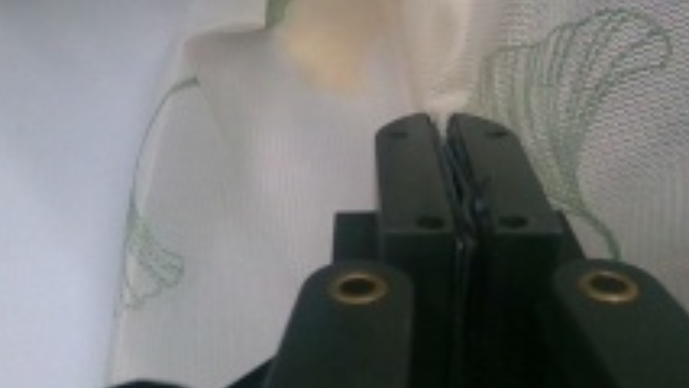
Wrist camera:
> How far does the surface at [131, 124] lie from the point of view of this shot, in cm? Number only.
18.9
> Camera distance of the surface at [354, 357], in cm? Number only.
6.6
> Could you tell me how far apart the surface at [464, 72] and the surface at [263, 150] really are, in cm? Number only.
5.9
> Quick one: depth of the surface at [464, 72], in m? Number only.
0.164
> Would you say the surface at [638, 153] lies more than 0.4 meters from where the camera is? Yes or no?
no
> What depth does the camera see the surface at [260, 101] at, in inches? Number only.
7.7
